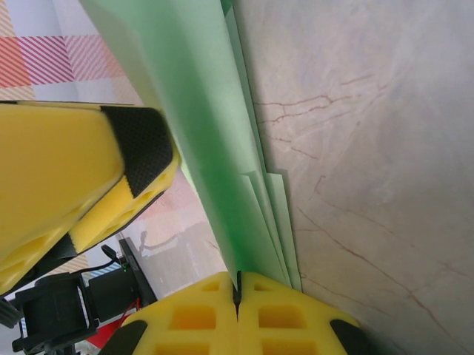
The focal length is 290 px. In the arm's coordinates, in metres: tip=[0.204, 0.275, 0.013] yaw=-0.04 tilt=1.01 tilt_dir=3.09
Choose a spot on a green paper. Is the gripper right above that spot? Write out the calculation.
Green paper: pixel (170, 44)
Spot straight below the gripper: (259, 277)
Gap right in the picture ≈ -0.023 m
Gap up in the picture ≈ 0.071 m
Picture right, in the arm's axes = (cos(yaw), sin(yaw)) = (cos(-0.04), sin(-0.04)) = (0.999, -0.040)
Picture up, in the arm's axes = (-sin(yaw), cos(yaw)) = (0.040, 0.999)
Move = gap right · picture right + gap up · picture up = -0.023 · (0.999, -0.040) + 0.071 · (0.040, 0.999) = (-0.020, 0.072) m
Goal = tip + move = (0.204, 0.275) + (-0.020, 0.072) = (0.184, 0.347) m
Distance to move = √((-0.020)² + 0.072²) = 0.075 m
Lined up (within 0.02 m)? 0.075 ≥ 0.02, so no
